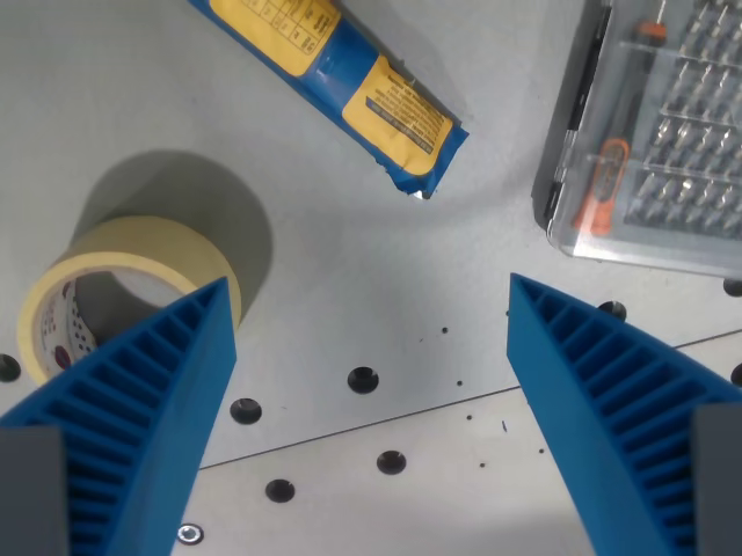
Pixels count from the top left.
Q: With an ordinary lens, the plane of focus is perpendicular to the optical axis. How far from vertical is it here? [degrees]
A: 66 degrees
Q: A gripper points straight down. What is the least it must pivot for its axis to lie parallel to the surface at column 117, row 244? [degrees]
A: 0 degrees
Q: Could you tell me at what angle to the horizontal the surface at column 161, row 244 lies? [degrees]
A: 89 degrees
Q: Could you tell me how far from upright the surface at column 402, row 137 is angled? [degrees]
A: 86 degrees
